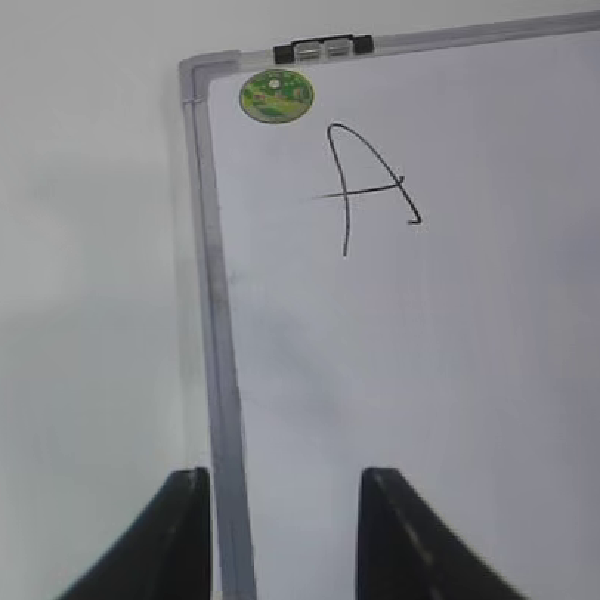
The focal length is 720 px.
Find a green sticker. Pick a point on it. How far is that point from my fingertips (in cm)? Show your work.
Where the fingertips would meet: at (287, 545), depth: about 12.0 cm
Green sticker: at (278, 96), depth: about 55.4 cm
Forward = object depth - fingertip depth = 55.4 - 12.0 = 43.4 cm
Right of the fingertips: about 0.3 cm
Down from the fingertips: about -21.3 cm
Total distance = sqrt(forward^2 + right^2 + down^2) = sqrt(43.4^2 + 0.3^2 + (-21.3)^2) = 48.3 cm
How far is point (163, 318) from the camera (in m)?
0.464
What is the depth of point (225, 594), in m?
0.381
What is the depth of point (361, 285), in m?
0.470
